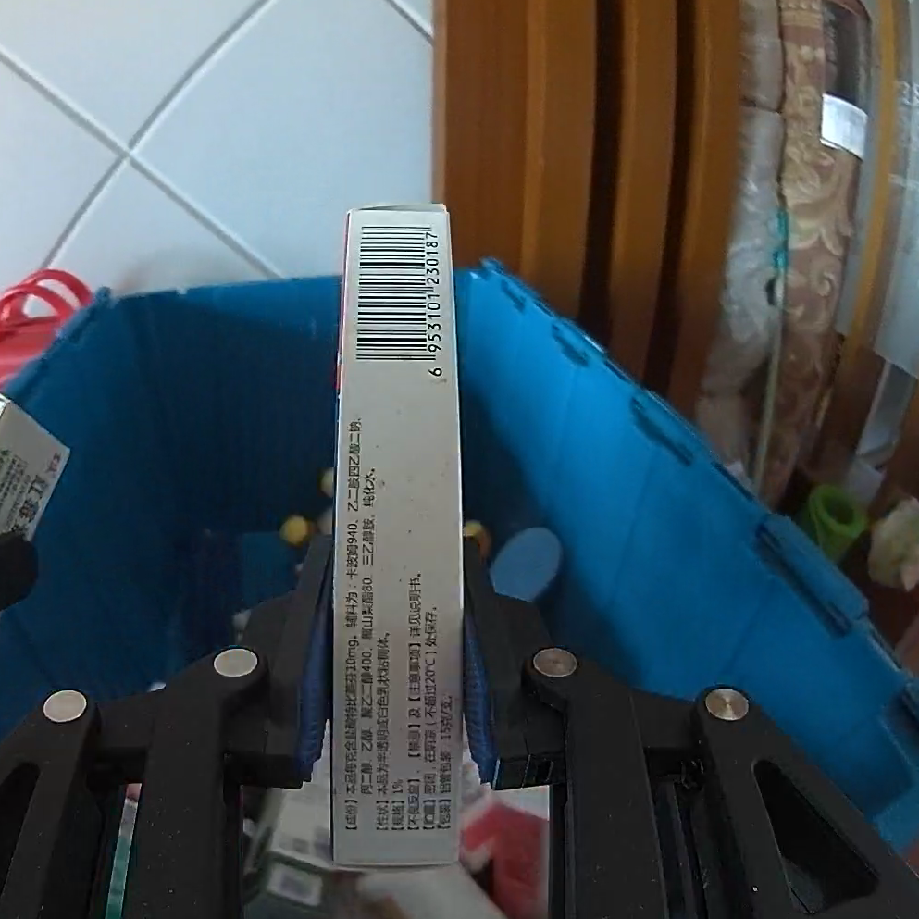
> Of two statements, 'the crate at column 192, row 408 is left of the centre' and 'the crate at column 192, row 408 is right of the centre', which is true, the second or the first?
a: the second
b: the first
b
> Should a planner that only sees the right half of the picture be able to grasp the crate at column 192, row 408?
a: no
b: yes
a
